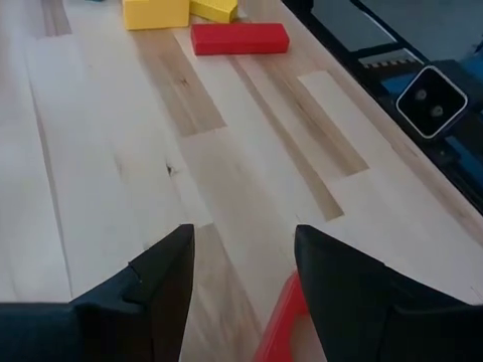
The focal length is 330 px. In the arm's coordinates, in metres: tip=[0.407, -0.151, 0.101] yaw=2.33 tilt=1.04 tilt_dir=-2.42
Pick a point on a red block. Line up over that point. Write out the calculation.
Red block: at (238, 38)
Where the gripper would land: (226, 320)
Offset right in the image ≈ 0.013 m
Offset up in the image ≈ 0.239 m
Image right, in the arm's axes = (cos(yaw), sin(yaw)) = (cos(2.33), sin(2.33)) = (-0.688, 0.725)
Image up, in the arm's axes = (-sin(yaw), cos(yaw)) = (-0.725, -0.688)
Move = offset right × image right + offset up × image up = 0.013 × (-0.688, 0.725) + 0.239 × (-0.725, -0.688) = (-0.182, -0.155) m
New position = tip + move = (0.407, -0.151) + (-0.182, -0.155) = (0.225, -0.306) m
Distance to move = √((-0.182)² + (-0.155)²) = 0.239 m
Lined up before the move (within 0.02 m)? 0.239 ≥ 0.02, so no
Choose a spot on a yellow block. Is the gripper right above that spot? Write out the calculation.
Yellow block: at (156, 19)
Where the gripper would land: (226, 320)
Offset right in the image ≈ -0.065 m
Offset up in the image ≈ 0.263 m
Image right, in the arm's axes = (cos(yaw), sin(yaw)) = (cos(2.33), sin(2.33)) = (-0.688, 0.725)
Image up, in the arm's axes = (-sin(yaw), cos(yaw)) = (-0.725, -0.688)
Move = offset right × image right + offset up × image up = -0.065 × (-0.688, 0.725) + 0.263 × (-0.725, -0.688) = (-0.146, -0.228) m
New position = tip + move = (0.407, -0.151) + (-0.146, -0.228) = (0.261, -0.379) m
Distance to move = √((-0.146)² + (-0.228)²) = 0.271 m
Lined up (within 0.02 m)? 0.271 ≥ 0.02, so no
